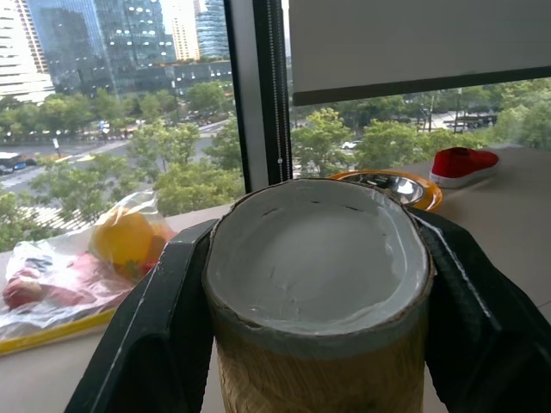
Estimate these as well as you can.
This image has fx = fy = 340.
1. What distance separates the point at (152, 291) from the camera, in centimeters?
Roughly 6.5 centimeters.
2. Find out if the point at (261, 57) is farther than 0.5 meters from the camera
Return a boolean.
True
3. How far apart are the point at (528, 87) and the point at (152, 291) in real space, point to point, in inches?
Close to 52.3 inches.
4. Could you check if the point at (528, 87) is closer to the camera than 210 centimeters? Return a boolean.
True
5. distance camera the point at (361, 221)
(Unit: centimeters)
Estimated at 8.3 centimeters.
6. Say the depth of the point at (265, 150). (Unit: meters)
Roughly 0.705 meters.
